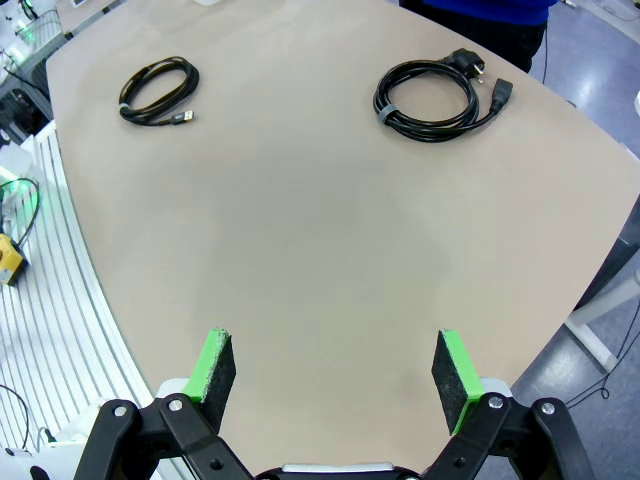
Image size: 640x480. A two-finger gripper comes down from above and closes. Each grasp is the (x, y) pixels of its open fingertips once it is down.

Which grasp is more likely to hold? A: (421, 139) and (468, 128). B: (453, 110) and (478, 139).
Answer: B

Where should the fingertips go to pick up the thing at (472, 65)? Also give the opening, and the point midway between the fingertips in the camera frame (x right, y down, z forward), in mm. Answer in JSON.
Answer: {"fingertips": [[453, 110], [473, 141]], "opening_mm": 51, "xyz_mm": [163, -141, 380]}

